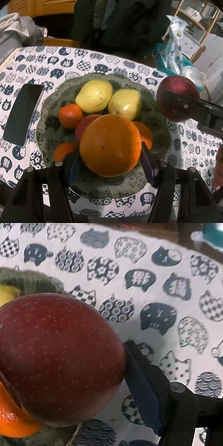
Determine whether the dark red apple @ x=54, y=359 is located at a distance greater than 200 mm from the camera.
nope

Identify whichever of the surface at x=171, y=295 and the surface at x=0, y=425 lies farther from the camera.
surface at x=171, y=295

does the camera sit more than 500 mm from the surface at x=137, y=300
nope

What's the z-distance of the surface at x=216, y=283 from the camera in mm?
243

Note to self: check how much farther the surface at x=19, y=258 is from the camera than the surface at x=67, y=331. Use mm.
190

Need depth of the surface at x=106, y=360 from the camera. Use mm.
94

